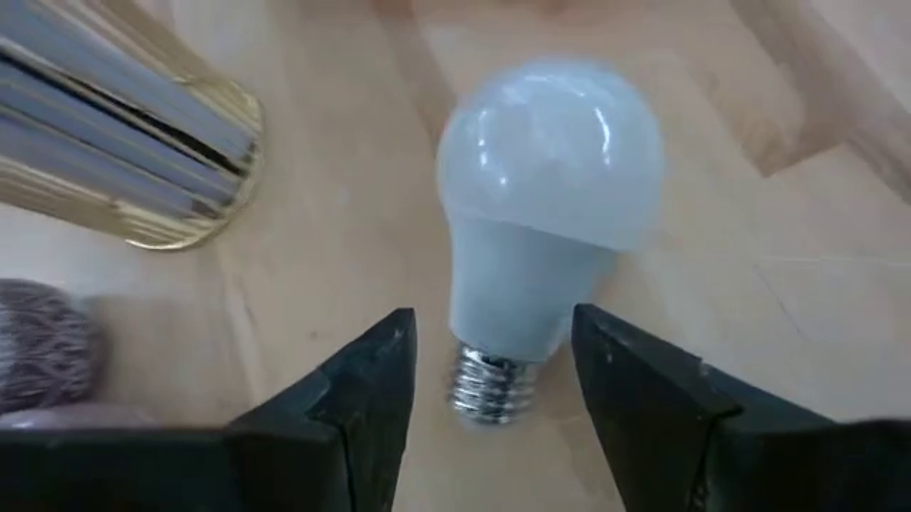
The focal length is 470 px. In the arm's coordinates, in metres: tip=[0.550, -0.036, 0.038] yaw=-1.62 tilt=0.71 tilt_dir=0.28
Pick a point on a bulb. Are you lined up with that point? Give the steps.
Bulb: at (551, 157)
Where the gripper would land if lowered vertically: (510, 345)
Offset right in the picture ≈ 0.015 m
Offset up in the picture ≈ 0.044 m
Picture right, in the arm's axes = (cos(yaw), sin(yaw)) = (cos(-1.62), sin(-1.62)) = (-0.049, -0.999)
Picture up, in the arm's axes = (-sin(yaw), cos(yaw)) = (0.999, -0.049)
Move = offset right × picture right + offset up × picture up = 0.015 × (-0.049, -0.999) + 0.044 × (0.999, -0.049) = (0.043, -0.017) m
Target = tip + move = (0.550, -0.036) + (0.043, -0.017) = (0.593, -0.053) m
Distance to move = √(0.043² + (-0.017)²) = 0.046 m
Lined up (within 0.02 m)? 0.046 ≥ 0.02, so no
